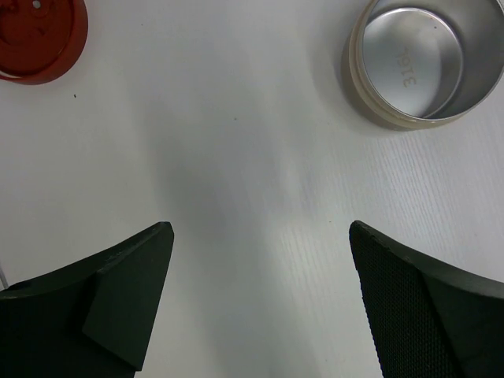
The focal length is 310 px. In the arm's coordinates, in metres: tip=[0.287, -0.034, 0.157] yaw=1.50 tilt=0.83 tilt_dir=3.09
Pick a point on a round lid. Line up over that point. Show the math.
Round lid: at (42, 31)
Where the gripper would land: (263, 204)
Gap right in the image ≈ -0.180 m
Gap up in the image ≈ 0.147 m
Image right, in the arm's axes = (cos(yaw), sin(yaw)) = (cos(1.50), sin(1.50)) = (0.071, 0.997)
Image up, in the arm's axes = (-sin(yaw), cos(yaw)) = (-0.997, 0.071)
Move = gap right × image right + gap up × image up = -0.180 × (0.071, 0.997) + 0.147 × (-0.997, 0.071) = (-0.159, -0.169) m
Target = tip + move = (0.287, -0.034) + (-0.159, -0.169) = (0.128, -0.203) m
Length of the move = √((-0.159)² + (-0.169)²) = 0.232 m
Lined up to begin with (within 0.02 m)? 0.232 ≥ 0.02, so no
